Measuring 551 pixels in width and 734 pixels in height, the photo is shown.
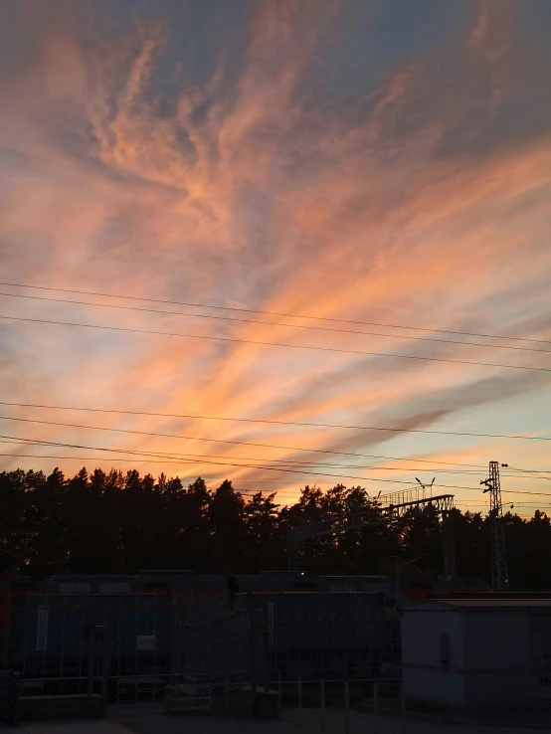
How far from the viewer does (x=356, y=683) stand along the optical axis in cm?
3112

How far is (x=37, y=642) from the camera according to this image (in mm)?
31250

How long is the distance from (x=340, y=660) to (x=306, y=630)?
6.15 feet

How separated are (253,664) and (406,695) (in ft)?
15.8

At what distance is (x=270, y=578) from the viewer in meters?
47.8

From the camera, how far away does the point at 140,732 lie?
65.4ft

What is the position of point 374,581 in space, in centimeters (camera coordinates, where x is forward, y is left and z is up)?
(4834, -588, -1273)

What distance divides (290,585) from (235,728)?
27230 millimetres

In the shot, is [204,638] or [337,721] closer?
[337,721]

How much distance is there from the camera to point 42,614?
31.5 metres

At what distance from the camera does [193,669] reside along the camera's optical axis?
3062 cm

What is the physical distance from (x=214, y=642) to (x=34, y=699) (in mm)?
9408

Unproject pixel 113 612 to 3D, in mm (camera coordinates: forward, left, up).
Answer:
(32750, 6502, -9863)

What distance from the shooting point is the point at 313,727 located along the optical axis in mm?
20406

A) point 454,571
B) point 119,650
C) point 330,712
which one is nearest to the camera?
point 330,712

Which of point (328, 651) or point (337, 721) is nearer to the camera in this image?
point (337, 721)

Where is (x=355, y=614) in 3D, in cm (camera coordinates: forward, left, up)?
(3316, -326, -1007)

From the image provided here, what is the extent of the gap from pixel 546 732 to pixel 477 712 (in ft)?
9.32

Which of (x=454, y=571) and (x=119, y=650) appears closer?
(x=119, y=650)

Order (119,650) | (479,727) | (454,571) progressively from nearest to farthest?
(479,727) → (119,650) → (454,571)

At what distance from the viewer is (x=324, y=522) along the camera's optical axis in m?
73.9

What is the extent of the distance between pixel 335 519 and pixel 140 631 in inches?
1624

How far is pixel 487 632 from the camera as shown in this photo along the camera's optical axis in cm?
2223
